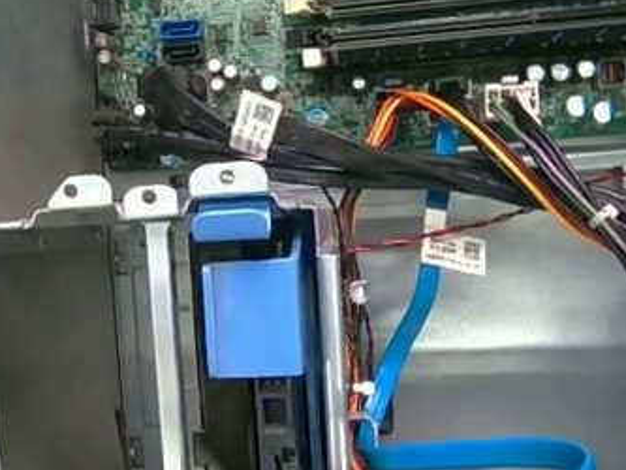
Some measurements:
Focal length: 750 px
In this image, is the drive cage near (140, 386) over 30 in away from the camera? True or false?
false

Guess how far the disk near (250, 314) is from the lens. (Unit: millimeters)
That's 166 mm.

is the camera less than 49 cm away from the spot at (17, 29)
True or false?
true

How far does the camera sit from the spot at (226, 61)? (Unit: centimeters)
It's roughly 30 cm from the lens.

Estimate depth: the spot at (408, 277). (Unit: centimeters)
The camera is 32 cm from the spot at (408, 277).

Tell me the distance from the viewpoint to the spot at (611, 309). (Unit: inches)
About 12 in from the camera.

